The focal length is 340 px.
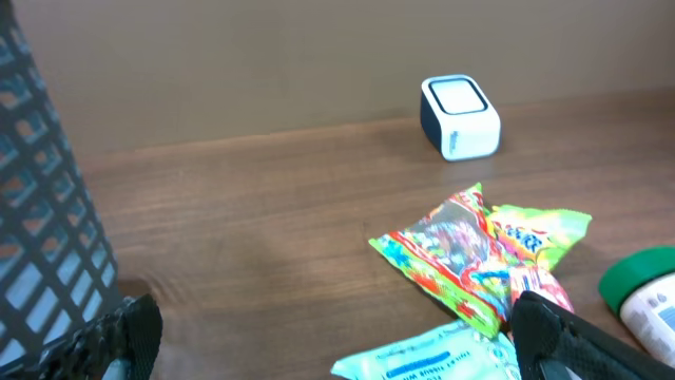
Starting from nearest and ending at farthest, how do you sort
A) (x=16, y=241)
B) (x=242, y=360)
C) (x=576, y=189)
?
1. (x=16, y=241)
2. (x=242, y=360)
3. (x=576, y=189)

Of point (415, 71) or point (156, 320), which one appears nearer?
point (156, 320)

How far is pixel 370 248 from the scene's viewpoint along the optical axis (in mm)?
374

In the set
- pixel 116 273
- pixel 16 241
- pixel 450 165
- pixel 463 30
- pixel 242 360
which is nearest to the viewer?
pixel 16 241

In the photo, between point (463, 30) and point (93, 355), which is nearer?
point (93, 355)

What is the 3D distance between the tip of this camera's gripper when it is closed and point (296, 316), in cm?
23.4

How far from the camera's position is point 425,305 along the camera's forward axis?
1.015 ft

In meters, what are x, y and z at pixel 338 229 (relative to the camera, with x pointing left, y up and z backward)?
(0.000, -0.045, -0.404)

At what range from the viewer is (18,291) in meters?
0.19

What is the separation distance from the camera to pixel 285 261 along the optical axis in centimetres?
36.9

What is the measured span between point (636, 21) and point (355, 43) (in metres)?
0.50

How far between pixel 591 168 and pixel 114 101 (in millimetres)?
740

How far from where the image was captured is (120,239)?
420mm

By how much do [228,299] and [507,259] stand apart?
0.870 feet

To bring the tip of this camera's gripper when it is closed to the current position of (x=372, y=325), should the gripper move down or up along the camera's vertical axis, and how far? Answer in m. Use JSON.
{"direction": "down", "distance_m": 0.084}

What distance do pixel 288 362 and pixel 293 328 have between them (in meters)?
0.03

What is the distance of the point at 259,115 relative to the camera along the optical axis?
2.016ft

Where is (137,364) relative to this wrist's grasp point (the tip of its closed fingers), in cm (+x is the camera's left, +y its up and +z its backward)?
(4.8, -0.9, 1.2)

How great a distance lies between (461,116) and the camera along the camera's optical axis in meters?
0.48

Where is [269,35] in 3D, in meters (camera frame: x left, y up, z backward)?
(0.109, 0.246, -0.540)

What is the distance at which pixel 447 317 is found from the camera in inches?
11.76

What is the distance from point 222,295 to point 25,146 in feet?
0.65

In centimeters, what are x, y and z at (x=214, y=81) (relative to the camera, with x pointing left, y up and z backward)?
(20.7, 18.2, -57.1)

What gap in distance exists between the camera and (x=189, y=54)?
542 millimetres

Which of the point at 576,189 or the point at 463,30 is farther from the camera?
the point at 463,30

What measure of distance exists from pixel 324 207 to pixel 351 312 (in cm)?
16.1

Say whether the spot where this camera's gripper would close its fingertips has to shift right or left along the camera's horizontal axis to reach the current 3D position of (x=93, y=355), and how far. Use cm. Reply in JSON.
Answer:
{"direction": "left", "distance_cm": 4.8}
